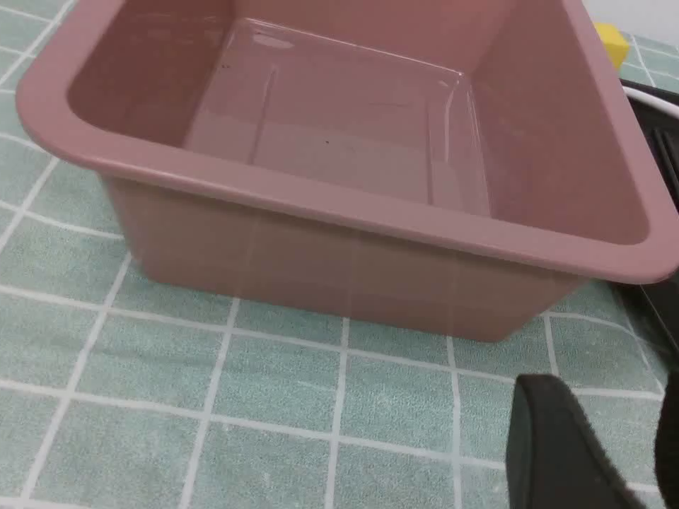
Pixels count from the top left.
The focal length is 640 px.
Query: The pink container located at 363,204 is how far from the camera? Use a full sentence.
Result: In this image, the depth of the pink container located at 363,204 is roughly 194 mm.
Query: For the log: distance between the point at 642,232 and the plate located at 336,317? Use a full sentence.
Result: This image doesn't seem to have a plate in it.
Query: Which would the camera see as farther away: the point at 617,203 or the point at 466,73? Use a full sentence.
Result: Between the point at 466,73 and the point at 617,203, the one that lies farther from the camera is the point at 466,73.
